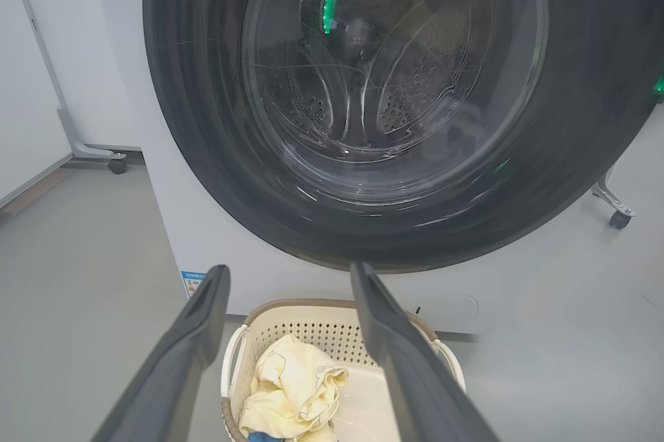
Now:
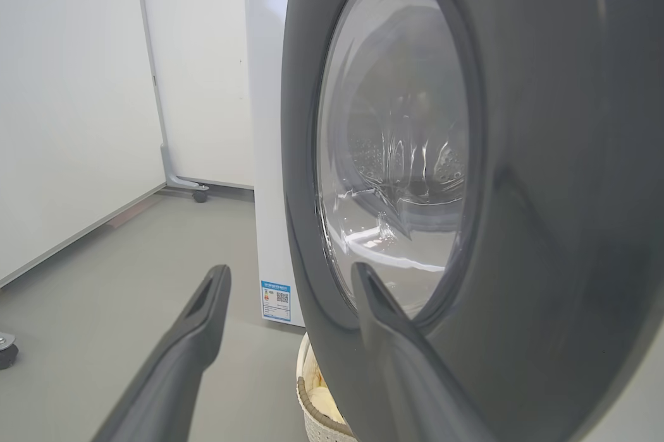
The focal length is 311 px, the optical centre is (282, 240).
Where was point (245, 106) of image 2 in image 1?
hidden
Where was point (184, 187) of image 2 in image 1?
[96, 156]
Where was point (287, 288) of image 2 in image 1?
hidden
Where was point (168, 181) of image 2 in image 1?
[75, 151]
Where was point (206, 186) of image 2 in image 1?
[122, 154]
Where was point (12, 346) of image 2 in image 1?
out of view
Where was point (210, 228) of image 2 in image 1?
[131, 204]
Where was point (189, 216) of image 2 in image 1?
[105, 192]
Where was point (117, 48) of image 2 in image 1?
out of view
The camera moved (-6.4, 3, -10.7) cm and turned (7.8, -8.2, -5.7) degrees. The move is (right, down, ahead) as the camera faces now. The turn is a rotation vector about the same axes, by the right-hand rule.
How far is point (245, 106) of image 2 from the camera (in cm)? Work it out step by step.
In image 1: hidden, so can't triangulate
Depth by eye ≈ 117.0 cm
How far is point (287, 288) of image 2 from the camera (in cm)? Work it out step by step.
In image 1: hidden, so can't triangulate
Depth by eye ≈ 66.5 cm
